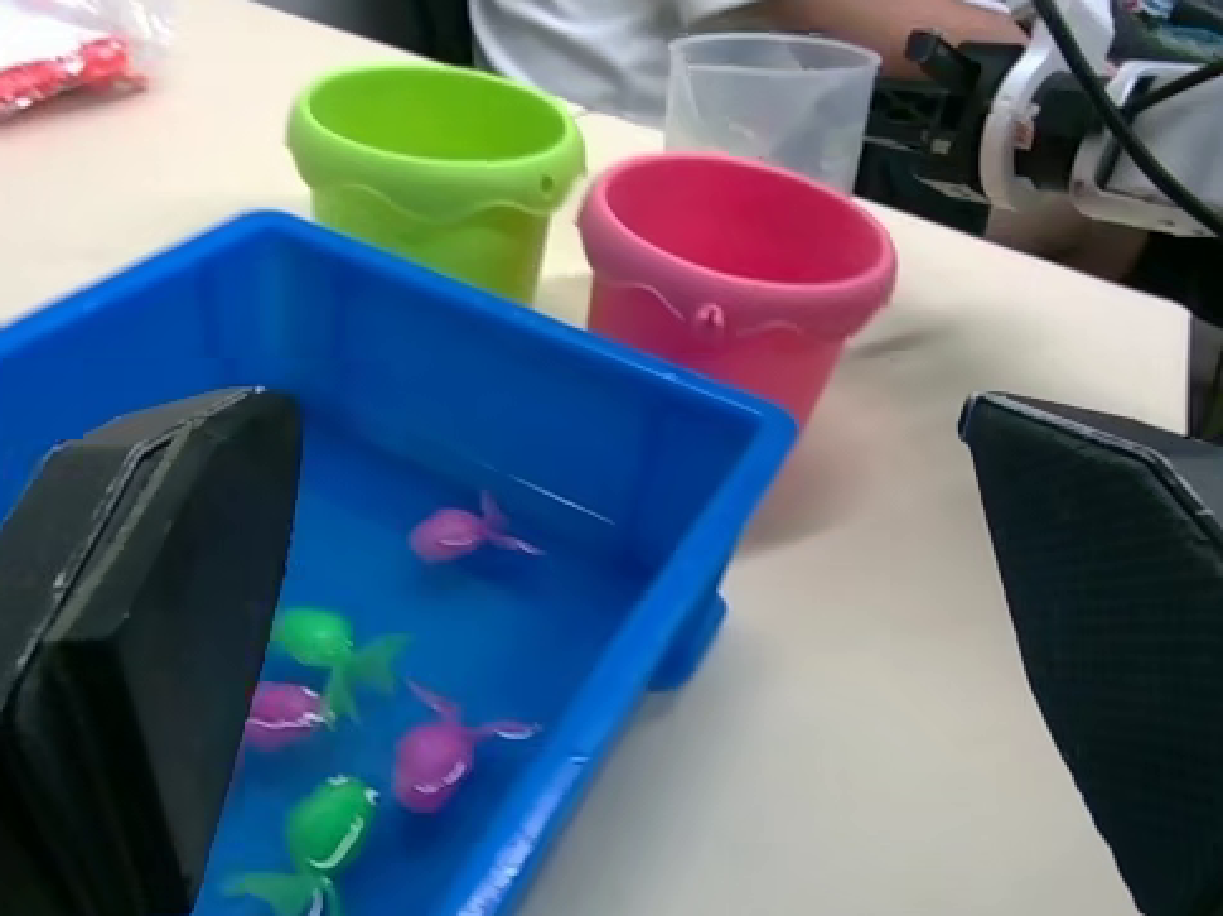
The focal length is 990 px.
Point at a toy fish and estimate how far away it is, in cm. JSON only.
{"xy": [434, 750], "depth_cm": 24.4}
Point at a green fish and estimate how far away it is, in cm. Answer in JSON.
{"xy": [329, 826], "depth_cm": 22.4}
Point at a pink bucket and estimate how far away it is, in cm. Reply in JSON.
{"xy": [805, 258], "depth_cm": 37.9}
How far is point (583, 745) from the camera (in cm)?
19.1
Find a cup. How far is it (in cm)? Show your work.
Location: (805, 119)
Edges: (669, 79), (866, 121)
Span in the image = √((866 − 669)² + (121 − 79)²) = 201 px
Physical span ≈ 9.1 cm
Depth = focal length × physical span ÷ span in the image = 990 × 9.1 ÷ 201 = 44.8 cm
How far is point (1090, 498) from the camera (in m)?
0.076
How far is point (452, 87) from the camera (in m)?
0.421
